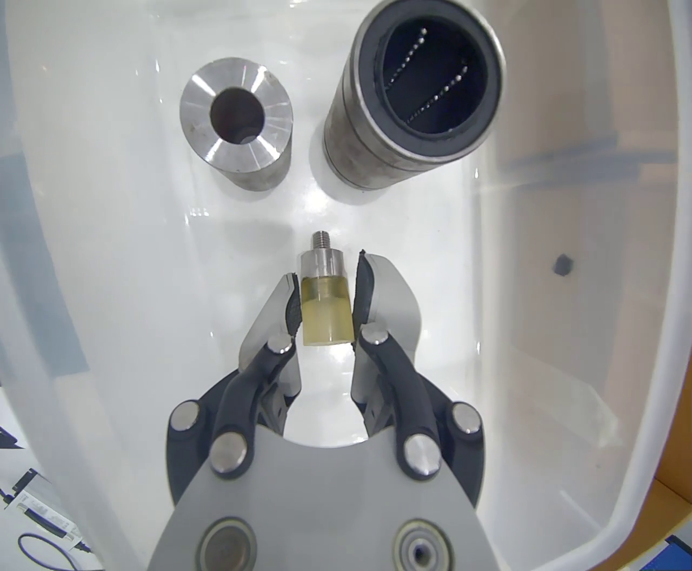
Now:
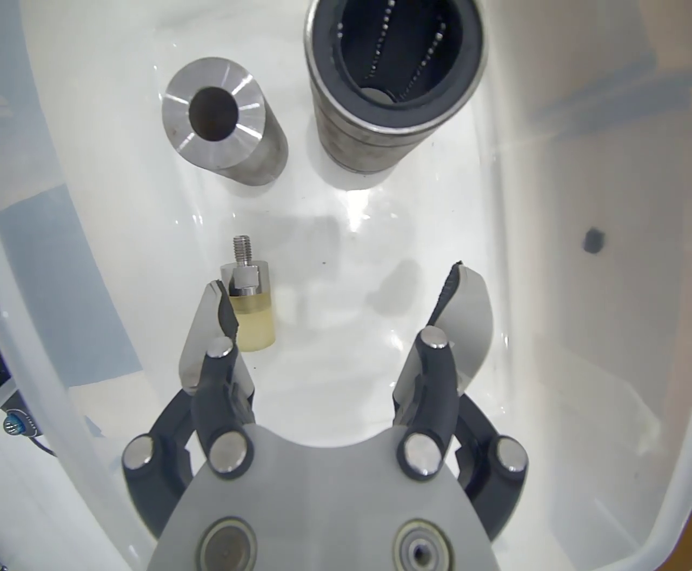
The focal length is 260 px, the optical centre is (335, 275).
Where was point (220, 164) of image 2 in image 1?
[240, 167]
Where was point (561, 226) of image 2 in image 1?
[533, 251]
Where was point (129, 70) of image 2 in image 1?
[124, 55]
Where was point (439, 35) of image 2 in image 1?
[458, 77]
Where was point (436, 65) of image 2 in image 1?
[453, 102]
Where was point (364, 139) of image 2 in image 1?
[391, 162]
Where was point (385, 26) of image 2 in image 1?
[407, 59]
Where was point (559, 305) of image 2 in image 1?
[528, 319]
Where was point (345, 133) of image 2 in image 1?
[372, 153]
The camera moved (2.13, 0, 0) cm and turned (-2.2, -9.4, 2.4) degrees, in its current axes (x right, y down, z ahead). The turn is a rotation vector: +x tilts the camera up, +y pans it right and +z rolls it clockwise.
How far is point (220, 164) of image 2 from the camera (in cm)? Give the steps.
Same point in image 1: (240, 167)
Lens distortion: small
Corrected for the turn = (240, 167) rotated by (2.2, 9.4, -2.4) degrees = (280, 164)
Shift in x = 280 - 220 = 60 px
Pixels from centre = 280 - 335 = -55 px
Depth = (focal length * move right - pixels from centre * move ahead) / shift = (260 * 2.13 - (-55) * 0) / 60 = (553.8 - 0) / 60 = 553.8 / 60 = 9.2 cm
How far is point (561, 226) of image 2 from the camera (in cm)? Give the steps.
Same point in image 1: (533, 251)
Lens distortion: too large to triangulate
Estimated depth ≈ 11.3 cm
